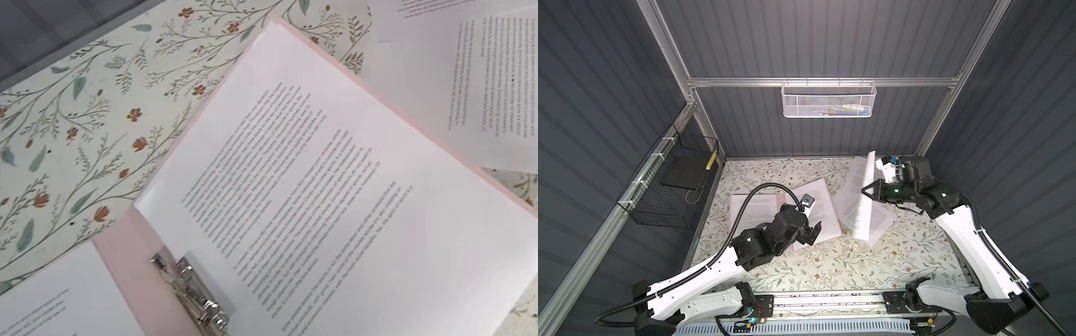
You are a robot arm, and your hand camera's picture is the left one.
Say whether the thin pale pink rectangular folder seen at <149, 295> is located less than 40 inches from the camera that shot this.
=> yes
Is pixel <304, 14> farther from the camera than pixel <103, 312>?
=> yes
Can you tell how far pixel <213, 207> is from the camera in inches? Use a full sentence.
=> The z-distance from the camera to pixel <213, 207> is 16.4 inches.
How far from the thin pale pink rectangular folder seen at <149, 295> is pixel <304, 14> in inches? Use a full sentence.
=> distance from pixel <304, 14> to the thin pale pink rectangular folder seen at <149, 295> is roughly 12.8 inches
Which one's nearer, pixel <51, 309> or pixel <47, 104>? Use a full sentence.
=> Depth-wise, of pixel <51, 309> and pixel <47, 104>, the nearer is pixel <51, 309>.
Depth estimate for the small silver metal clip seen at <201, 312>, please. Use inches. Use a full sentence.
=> The small silver metal clip seen at <201, 312> lies at roughly 15.3 inches from the camera.
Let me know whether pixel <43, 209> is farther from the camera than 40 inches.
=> no
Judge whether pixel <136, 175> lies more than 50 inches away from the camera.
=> no
